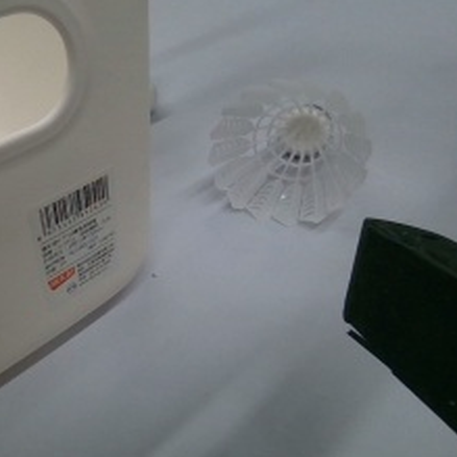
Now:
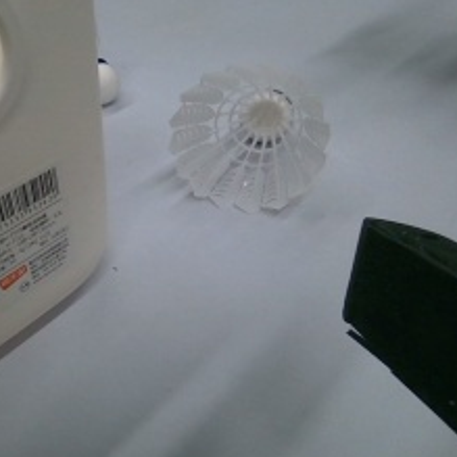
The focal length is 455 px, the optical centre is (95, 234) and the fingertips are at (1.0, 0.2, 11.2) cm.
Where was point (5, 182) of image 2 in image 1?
[62, 187]
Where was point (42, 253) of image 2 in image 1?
[89, 257]
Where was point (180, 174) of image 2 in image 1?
[218, 185]
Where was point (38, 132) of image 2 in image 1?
[95, 139]
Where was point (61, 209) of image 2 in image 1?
[110, 215]
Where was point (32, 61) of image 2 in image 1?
[94, 71]
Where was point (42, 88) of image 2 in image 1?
[102, 97]
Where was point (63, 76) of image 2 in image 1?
[121, 85]
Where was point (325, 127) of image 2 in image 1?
[366, 143]
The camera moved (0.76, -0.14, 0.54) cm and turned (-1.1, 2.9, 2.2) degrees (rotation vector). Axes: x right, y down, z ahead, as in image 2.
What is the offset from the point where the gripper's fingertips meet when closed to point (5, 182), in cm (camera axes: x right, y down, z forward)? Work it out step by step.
In image 1: (62, 187)
Lens distortion: small
Without the rotation = (62, 187) rotated by (1.1, -2.9, -2.2) degrees = (37, 180)
Parallax in x = 37 - 5 = 32 px
Pixels from centre = 37 - 95 = -58 px
Depth = (focal length · move right - pixels from centre · move ahead) / parallax = (455 · 0.76 - (-58) · 0.54) / 32 = (345.8 - (-31.32)) / 32 = 377.12 / 32 = 11.8 cm
Right of the camera = (x - centre x) · depth / focal length = (5 - 95) · 11.8 / 455 = -2.3 cm
Down from the camera = (y - centre y) · depth / focal length = (182 - 234) · 11.8 / 455 = -1.3 cm
Offset = (right, down, depth) - fingertips = (-2.3, -1.3, 11.8) - (1.0, 0.2, 11.2) = (-3.3, -1.5, 0.6) cm
Between the fingers? maybe
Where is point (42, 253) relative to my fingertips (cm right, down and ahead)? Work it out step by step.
In image 1: (89, 257)
Lens distortion: small
Without the rotation = (89, 257) rotated by (1.1, -2.9, -2.2) degrees = (67, 249)
Parallax in x = 67 - 42 = 25 px
Pixels from centre = 67 - 95 = -28 px
Depth = (focal length · move right - pixels from centre · move ahead) / parallax = (455 · 0.76 - (-28) · 0.54) / 25 = (345.8 - (-15.12)) / 25 = 360.92 / 25 = 14.4 cm
Right of the camera = (x - centre x) · depth / focal length = (42 - 95) · 14.4 / 455 = -1.7 cm
Down from the camera = (y - centre y) · depth / focal length = (253 - 234) · 14.4 / 455 = 0.6 cm
Offset = (right, down, depth) - fingertips = (-1.7, 0.6, 14.4) - (1.0, 0.2, 11.2) = (-2.7, 0.4, 3.2) cm
Between the fingers? no
